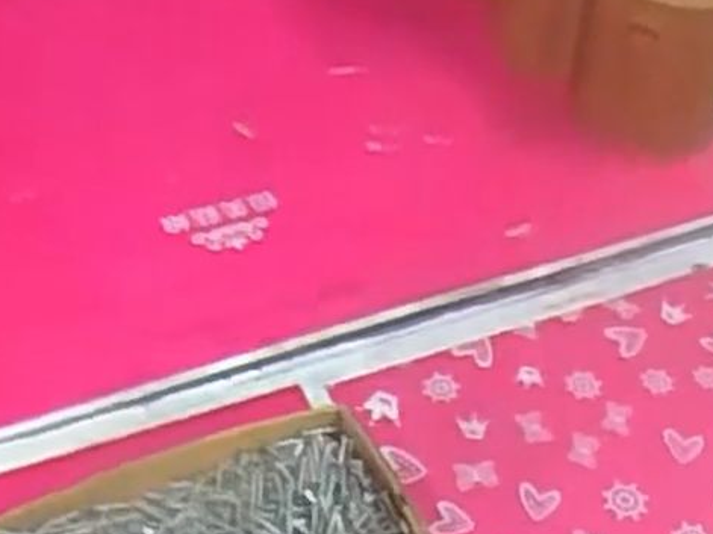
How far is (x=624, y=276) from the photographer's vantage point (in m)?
0.587

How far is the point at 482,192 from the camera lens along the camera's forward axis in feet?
2.038

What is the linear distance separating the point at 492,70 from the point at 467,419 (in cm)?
25.3

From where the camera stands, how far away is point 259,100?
0.676 m

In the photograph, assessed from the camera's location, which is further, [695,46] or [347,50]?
[347,50]

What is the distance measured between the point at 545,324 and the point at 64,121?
0.323m

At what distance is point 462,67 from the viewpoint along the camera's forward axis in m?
0.705

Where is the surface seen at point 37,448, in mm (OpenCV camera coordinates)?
(-132, 75, 498)

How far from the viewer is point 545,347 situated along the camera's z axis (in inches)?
21.83

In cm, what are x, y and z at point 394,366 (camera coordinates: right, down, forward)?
(1.7, 4.6, 54.3)

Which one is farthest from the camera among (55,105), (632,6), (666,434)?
(55,105)

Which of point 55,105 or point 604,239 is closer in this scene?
point 604,239

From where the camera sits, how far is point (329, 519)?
437 mm

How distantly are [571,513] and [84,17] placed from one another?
1.447ft

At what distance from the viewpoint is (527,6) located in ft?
2.320

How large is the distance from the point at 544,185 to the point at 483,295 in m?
0.081

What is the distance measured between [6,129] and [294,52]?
173mm

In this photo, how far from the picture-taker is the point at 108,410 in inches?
20.33

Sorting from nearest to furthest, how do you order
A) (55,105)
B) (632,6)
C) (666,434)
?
(666,434) < (632,6) < (55,105)

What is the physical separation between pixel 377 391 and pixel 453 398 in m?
0.034

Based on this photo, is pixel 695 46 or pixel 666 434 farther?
pixel 695 46

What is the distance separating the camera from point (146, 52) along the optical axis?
727 mm

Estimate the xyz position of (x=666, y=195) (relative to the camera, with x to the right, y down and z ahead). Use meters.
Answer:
(0.162, -0.037, 0.619)
